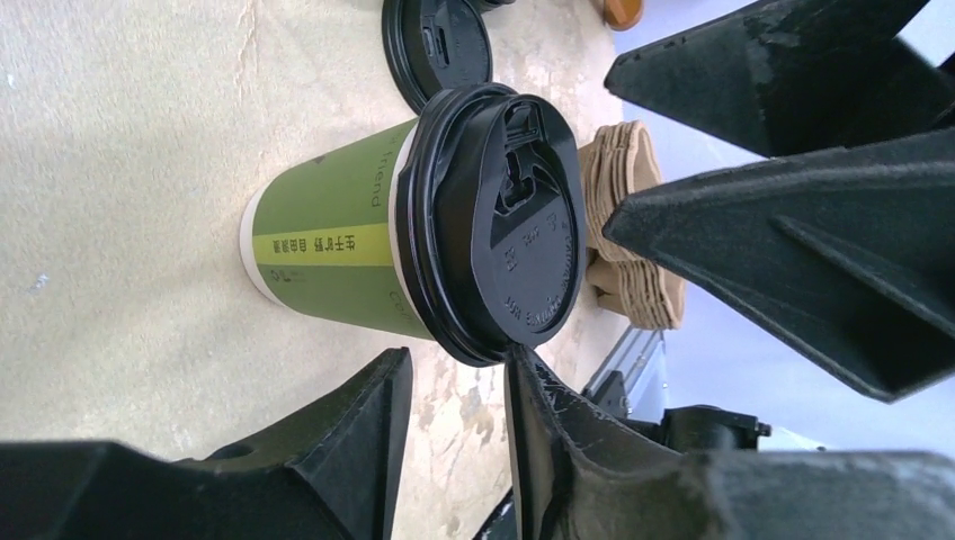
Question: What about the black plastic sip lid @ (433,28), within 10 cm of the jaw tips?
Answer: No.

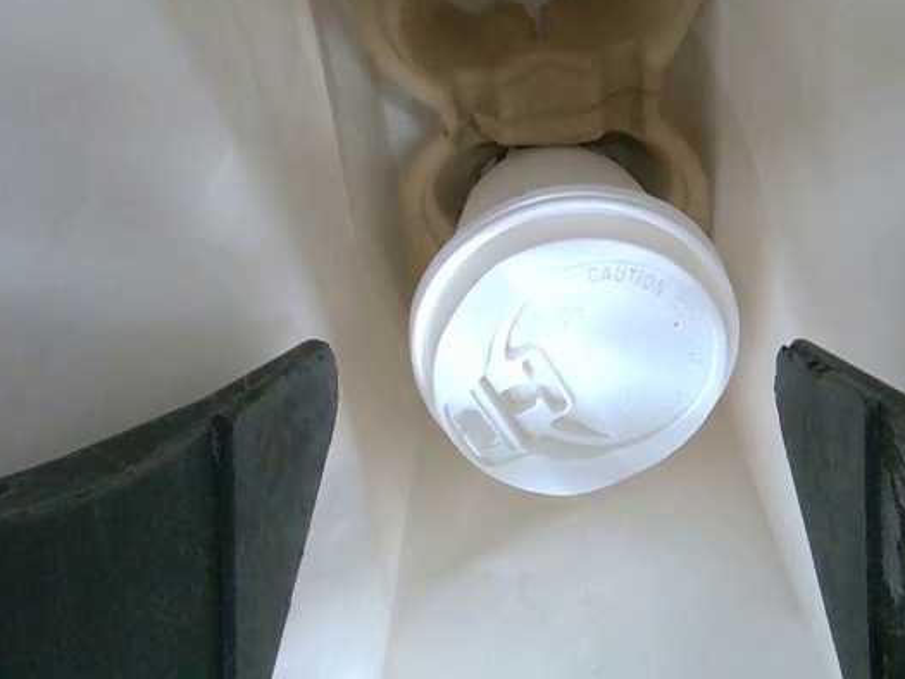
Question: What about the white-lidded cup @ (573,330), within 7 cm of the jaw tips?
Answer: Yes.

